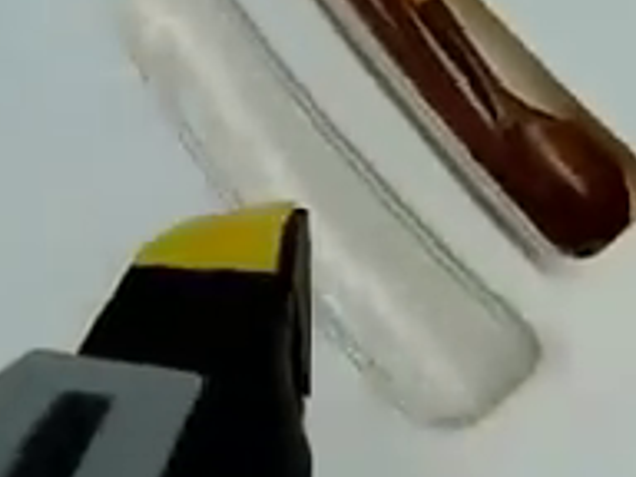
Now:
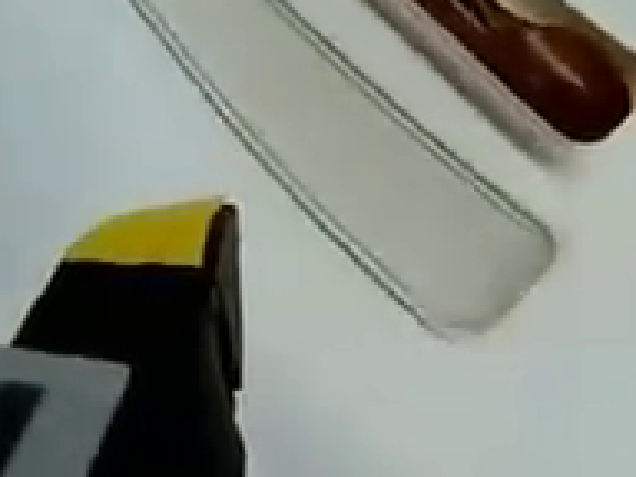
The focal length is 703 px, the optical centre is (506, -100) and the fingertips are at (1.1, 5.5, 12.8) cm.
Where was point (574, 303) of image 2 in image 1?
[554, 409]
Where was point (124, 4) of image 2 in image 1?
[123, 60]
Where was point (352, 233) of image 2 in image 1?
[344, 328]
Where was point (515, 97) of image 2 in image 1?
[512, 203]
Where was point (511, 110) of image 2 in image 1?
[509, 214]
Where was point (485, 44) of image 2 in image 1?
[485, 139]
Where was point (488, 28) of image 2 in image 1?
[491, 115]
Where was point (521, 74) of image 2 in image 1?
[521, 177]
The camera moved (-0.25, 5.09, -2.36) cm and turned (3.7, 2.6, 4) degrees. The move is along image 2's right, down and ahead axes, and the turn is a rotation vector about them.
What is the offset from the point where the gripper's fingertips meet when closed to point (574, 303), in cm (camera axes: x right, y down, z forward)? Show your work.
In image 1: (554, 409)
Lens distortion: too large to triangulate
Depth ≈ 20.9 cm
Right of the camera ≈ 2.3 cm
Down from the camera ≈ 13.6 cm
Offset = (right, down, depth) − fingertips = (2.3, 13.6, 20.9) − (1.1, 5.5, 12.8) = (1.2, 8.1, 8.1) cm
Between the fingers? no
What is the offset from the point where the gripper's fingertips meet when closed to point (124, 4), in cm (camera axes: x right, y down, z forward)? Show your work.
In image 1: (123, 60)
Lens distortion: too large to triangulate
Depth ≈ 28.5 cm
Right of the camera ≈ -17.5 cm
Down from the camera ≈ 4.8 cm
Offset = (right, down, depth) − fingertips = (-17.5, 4.8, 28.5) − (1.1, 5.5, 12.8) = (-18.6, -0.7, 15.7) cm
Between the fingers? no
